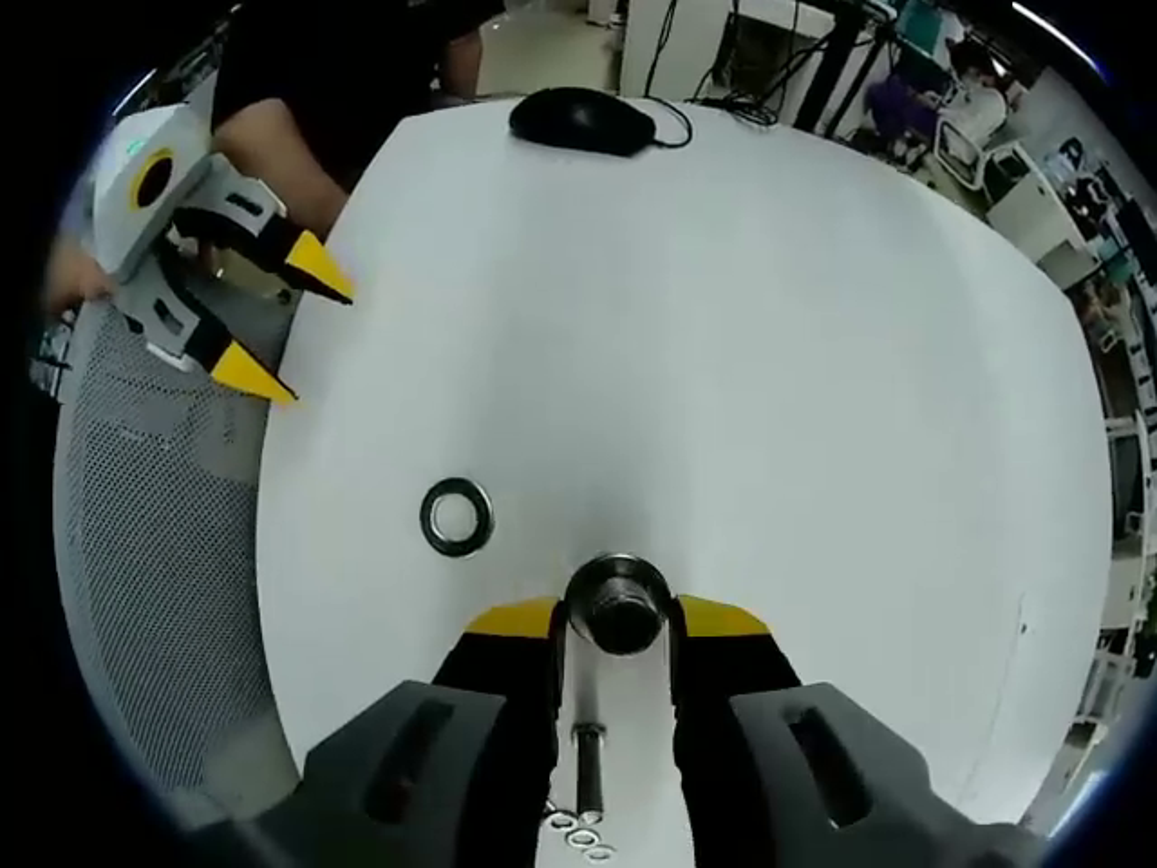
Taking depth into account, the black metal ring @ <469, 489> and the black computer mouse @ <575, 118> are 25.5 cm apart.
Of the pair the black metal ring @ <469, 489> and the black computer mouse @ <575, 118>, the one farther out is the black computer mouse.
